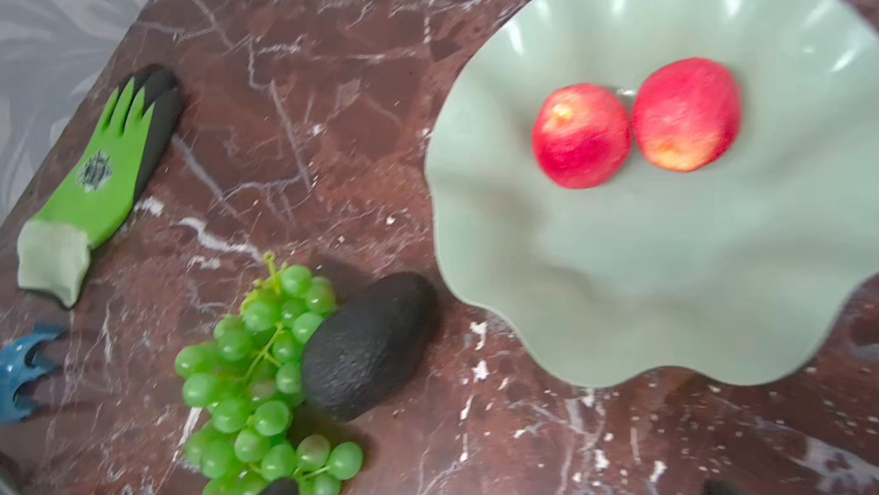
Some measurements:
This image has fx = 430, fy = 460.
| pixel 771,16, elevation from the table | 5.4cm. |
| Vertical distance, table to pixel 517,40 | 5.6cm. |
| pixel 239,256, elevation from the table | 0.0cm. |
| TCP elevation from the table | 15.7cm. |
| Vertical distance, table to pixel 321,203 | 0.0cm. |
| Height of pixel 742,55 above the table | 3.9cm. |
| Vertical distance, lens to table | 25.8cm. |
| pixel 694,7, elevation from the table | 5.0cm. |
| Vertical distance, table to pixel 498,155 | 3.3cm. |
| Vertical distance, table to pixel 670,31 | 4.1cm. |
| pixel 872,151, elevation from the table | 5.7cm. |
